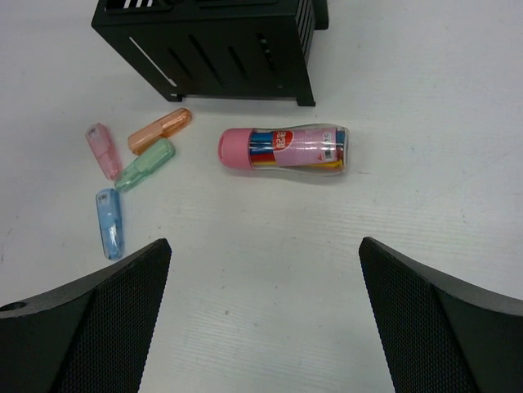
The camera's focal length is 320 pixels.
- The pink highlighter @ (99, 137) from the orange highlighter @ (176, 120), distance (cm)? Leave out the unit.
= 10.8
- Is the black box @ (215, 48) or is the orange highlighter @ (176, 120) the farther one from the camera?
= orange highlighter
- What distance separates the pink highlighter @ (99, 137) from the camera (cm)? Leave out the unit.
= 40.2
- How broad is the pink highlighter @ (99, 137) (cm)? Leave out the unit.
= 2.7
